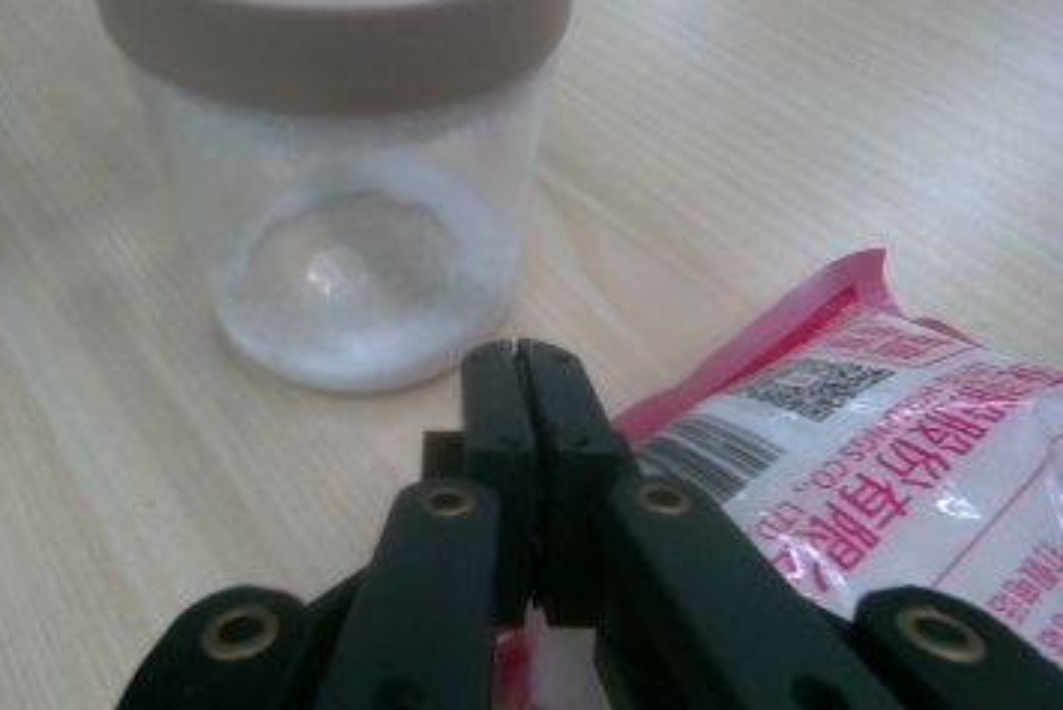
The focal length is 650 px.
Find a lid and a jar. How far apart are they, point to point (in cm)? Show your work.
Lid: at (294, 52), depth ≈ 8.1 cm
Jar: at (345, 103), depth ≈ 8.7 cm
Offset in the image plane ≈ 0.7 cm
Depth offset = 8.7 - 8.1 = 0.6 cm
Distance = √(offset in the image plane² + depth offset²) = √(0.7² + 0.6²) = 0.9 cm
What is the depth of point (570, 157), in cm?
20.8
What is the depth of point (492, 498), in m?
0.072
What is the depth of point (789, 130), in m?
0.229
